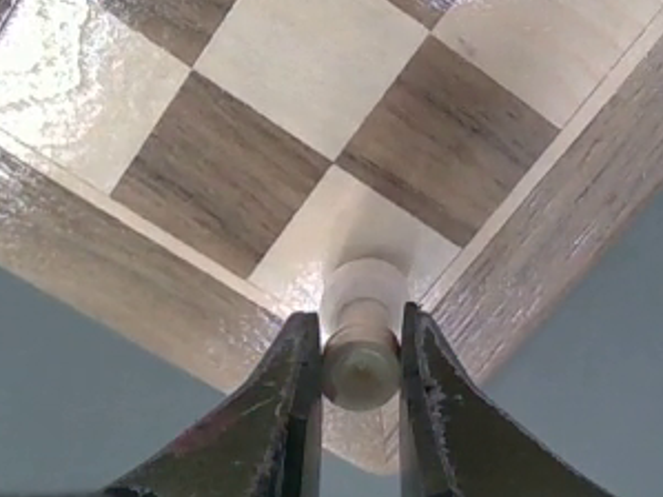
Of the spot at column 504, row 49 and the spot at column 258, row 442, is the latter farther from the camera? Yes or no?
=> No.
The spot at column 5, row 478 or the spot at column 114, row 116, farther from camera?
=> It's the spot at column 5, row 478.
Please identify which of the spot at column 34, row 342 and the spot at column 72, row 234 is nearest the camera.
=> The spot at column 72, row 234, I think.
Checking: how far is the spot at column 187, row 305 from my camera right now?
=> I'd say 17.5 cm.
How far would I have to move to get from the spot at column 504, row 49 to the spot at column 72, row 234 in a straight line?
=> Just about 8.8 cm.
